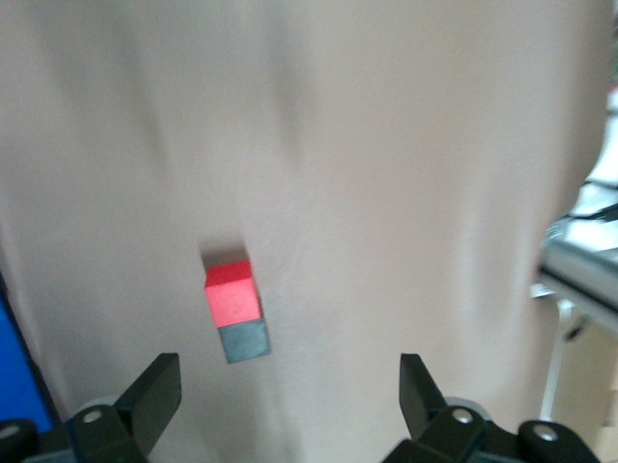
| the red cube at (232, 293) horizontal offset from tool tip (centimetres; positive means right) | -4.4 |
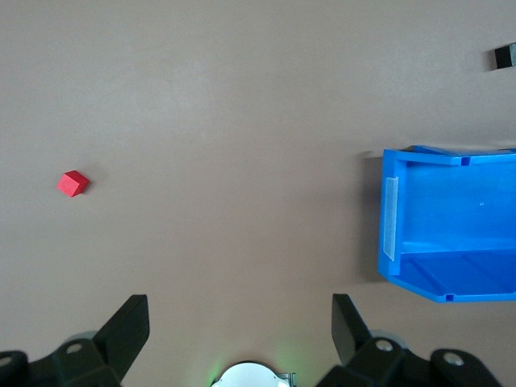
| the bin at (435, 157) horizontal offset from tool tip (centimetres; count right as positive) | 27.2 |
